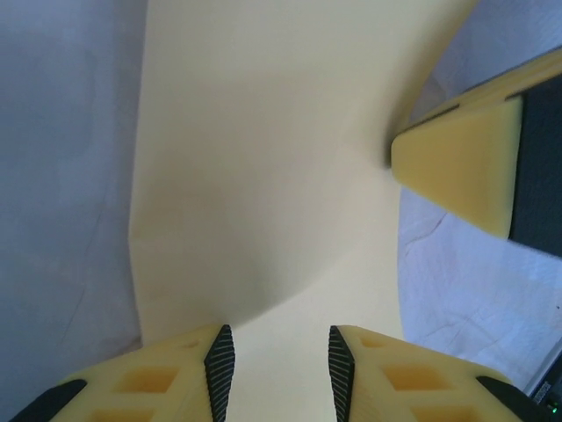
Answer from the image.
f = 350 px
(1) Depth to the spot at (244, 358), please. Use metres. Return JSON.
Solution: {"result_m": 0.10}
(2) How much distance lies between the spot at (244, 358) and the spot at (279, 137), point to point (metres)? Return JSON.
Solution: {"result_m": 0.06}
(3) Distance to the spot at (389, 258) exceeds distance to the spot at (274, 308) by how much (metres)? Return JSON.
Solution: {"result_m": 0.03}
(4) In terms of distance to the camera, which is greater: the spot at (479, 334) or the spot at (279, 137)? Return JSON.
Solution: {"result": "spot at (479, 334)"}
(5) Distance between the spot at (274, 308) and the spot at (479, 334) please
Use metres. Return JSON.
Solution: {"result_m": 0.18}
(6) Measure the straight-line distance from the spot at (537, 227) to the spot at (389, 258). Use metres. Return JSON.
Solution: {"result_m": 0.06}
